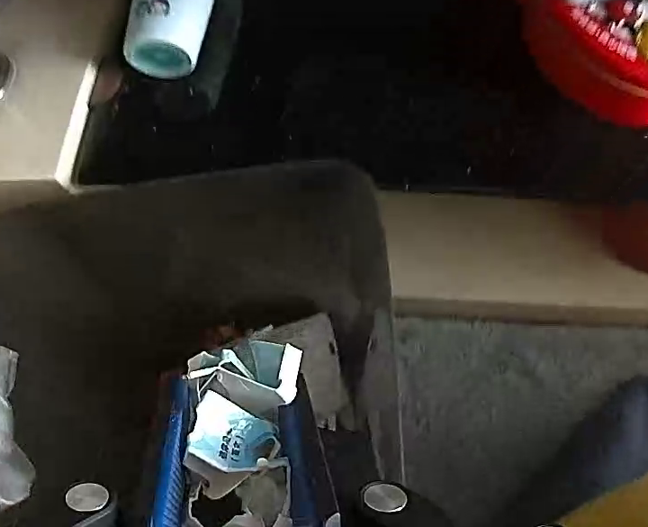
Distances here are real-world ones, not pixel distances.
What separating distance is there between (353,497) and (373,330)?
0.416 feet

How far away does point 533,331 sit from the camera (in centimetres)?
42.7

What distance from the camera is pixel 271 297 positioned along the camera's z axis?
0.218m

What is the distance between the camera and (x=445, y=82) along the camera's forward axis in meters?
0.261

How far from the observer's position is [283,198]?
0.747 ft

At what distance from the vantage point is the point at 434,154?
25.0 centimetres

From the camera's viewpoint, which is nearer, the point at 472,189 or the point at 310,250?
the point at 310,250

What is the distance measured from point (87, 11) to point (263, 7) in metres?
0.107

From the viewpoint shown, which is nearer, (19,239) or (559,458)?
(19,239)

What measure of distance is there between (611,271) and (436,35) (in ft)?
0.720

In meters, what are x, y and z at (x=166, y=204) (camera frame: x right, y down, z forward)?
(-0.068, -0.026, 0.233)

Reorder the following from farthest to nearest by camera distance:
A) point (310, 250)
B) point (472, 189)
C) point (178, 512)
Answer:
1. point (472, 189)
2. point (310, 250)
3. point (178, 512)

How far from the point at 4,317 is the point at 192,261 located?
95mm

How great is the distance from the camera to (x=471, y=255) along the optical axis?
392 millimetres

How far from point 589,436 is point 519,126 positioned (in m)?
0.263

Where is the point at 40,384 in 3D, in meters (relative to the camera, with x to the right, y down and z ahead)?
(-0.123, 0.054, 0.218)

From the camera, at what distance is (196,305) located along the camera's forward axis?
0.221 meters

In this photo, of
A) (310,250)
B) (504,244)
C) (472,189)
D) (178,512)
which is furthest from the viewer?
(504,244)

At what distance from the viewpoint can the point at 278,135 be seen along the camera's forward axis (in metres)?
0.259

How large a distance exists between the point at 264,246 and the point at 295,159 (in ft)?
0.174

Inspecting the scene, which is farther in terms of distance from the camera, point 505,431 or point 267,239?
point 505,431

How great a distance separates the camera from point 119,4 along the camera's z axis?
0.291m

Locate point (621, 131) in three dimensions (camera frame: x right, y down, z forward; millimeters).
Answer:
(154, -64, 247)
